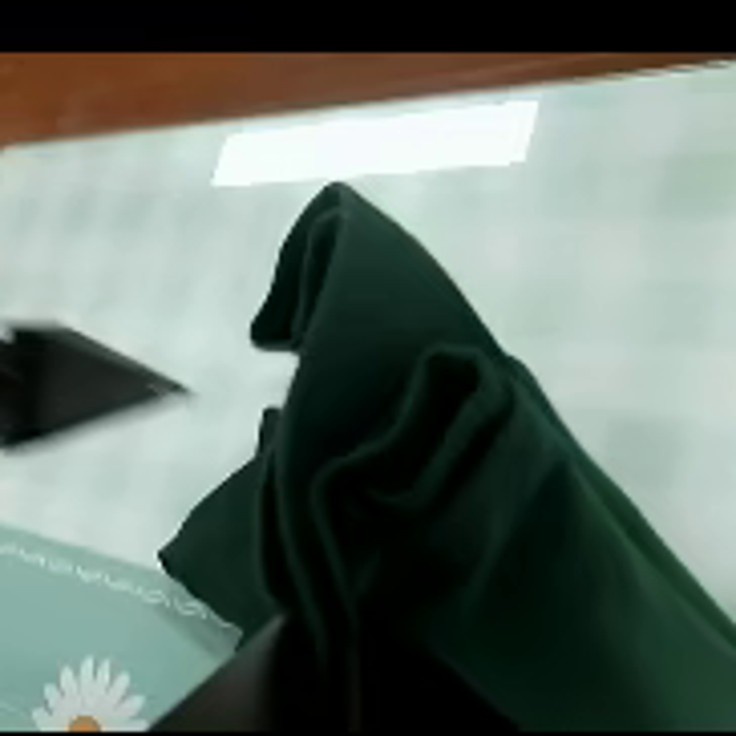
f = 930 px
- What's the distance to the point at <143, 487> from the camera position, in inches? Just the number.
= 26.4
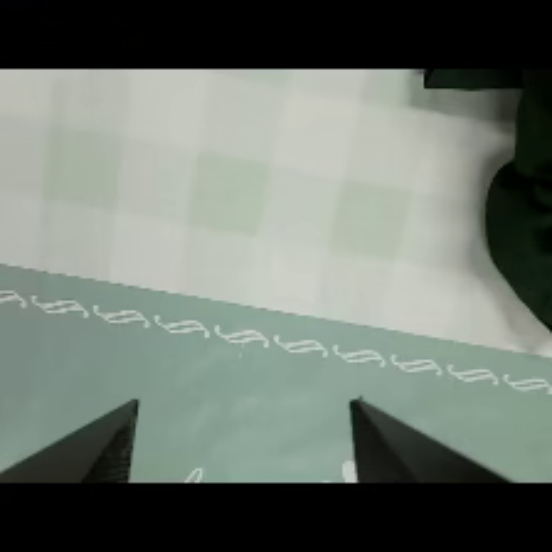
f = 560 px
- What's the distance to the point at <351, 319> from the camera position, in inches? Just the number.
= 13.3
